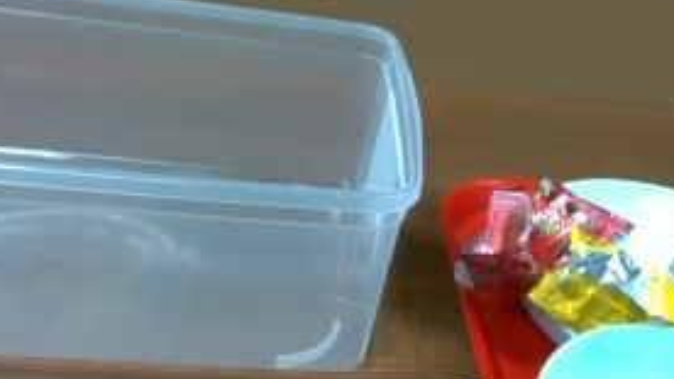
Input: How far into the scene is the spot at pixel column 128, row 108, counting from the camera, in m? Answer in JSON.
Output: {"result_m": 0.46}
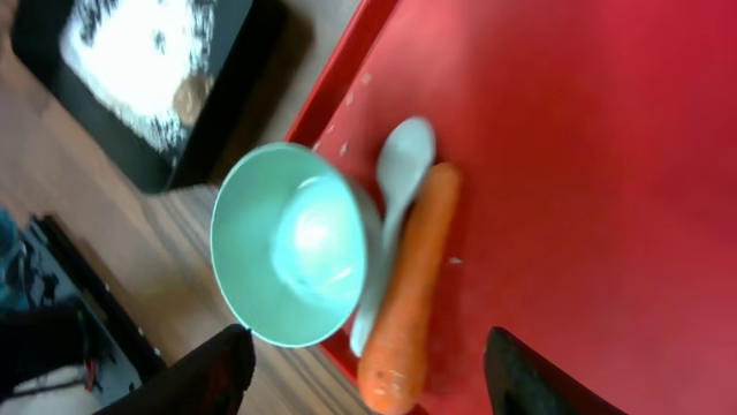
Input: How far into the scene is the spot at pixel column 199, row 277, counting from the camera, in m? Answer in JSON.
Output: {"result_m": 0.32}
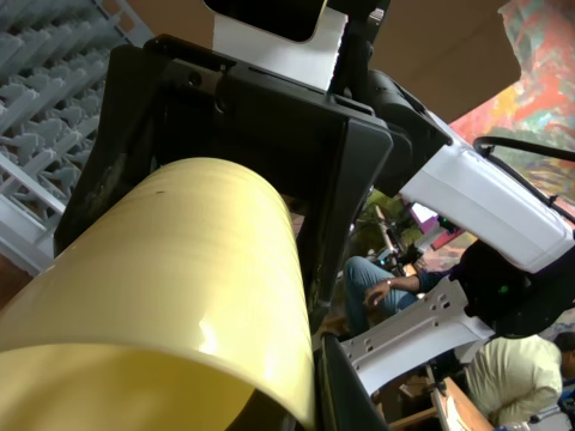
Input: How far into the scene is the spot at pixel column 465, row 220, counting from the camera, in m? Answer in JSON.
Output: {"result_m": 0.30}
